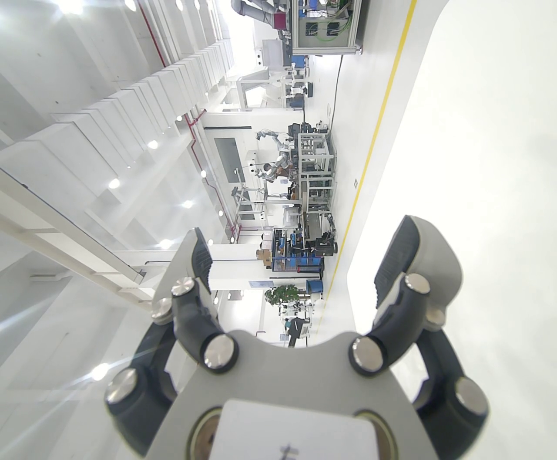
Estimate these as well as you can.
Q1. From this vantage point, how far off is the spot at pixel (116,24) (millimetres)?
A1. 3669 millimetres.

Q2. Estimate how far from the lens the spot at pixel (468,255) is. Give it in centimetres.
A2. It's roughly 28.9 centimetres from the lens.

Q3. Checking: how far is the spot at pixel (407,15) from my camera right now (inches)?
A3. Depth: 62.7 inches.

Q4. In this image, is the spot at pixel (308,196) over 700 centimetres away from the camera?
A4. no

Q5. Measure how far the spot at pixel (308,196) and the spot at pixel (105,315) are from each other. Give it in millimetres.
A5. About 5074 millimetres, straight-line.

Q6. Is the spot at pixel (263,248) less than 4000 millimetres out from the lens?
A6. no

